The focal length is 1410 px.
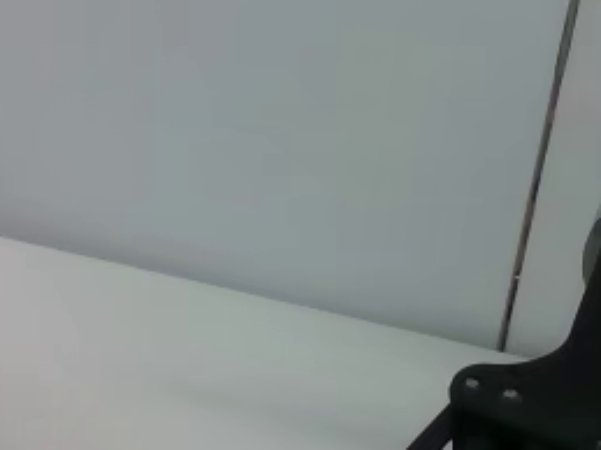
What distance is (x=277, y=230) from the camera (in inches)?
33.36

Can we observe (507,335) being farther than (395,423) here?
Yes

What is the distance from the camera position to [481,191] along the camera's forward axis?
0.817 meters

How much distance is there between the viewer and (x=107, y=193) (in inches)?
34.13

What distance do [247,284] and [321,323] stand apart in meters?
0.062

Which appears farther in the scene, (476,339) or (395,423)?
(476,339)

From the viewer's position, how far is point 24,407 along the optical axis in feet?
2.073

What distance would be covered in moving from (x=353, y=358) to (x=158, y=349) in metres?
0.110

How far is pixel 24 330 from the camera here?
0.724 meters

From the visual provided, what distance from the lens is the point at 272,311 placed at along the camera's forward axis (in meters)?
0.824

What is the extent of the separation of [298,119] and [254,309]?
0.115 m

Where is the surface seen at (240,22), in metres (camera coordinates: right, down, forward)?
(-0.036, -0.120, 0.829)

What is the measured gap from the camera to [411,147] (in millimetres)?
821

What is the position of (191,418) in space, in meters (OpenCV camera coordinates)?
(-0.050, 0.088, 0.649)

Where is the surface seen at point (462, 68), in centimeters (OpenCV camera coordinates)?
(9.3, -9.0, 80.7)

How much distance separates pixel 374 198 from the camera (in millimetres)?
831

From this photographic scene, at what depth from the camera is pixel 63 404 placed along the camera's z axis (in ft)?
2.096

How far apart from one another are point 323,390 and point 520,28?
0.241 m

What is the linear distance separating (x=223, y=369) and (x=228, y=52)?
0.211 meters

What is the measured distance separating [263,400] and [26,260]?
8.63 inches
